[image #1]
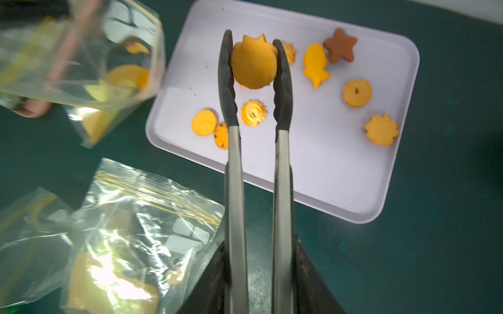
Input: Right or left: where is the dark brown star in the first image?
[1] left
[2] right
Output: [2]
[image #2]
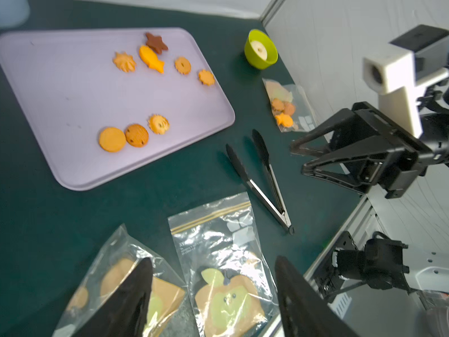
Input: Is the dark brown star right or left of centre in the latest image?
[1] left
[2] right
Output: [1]
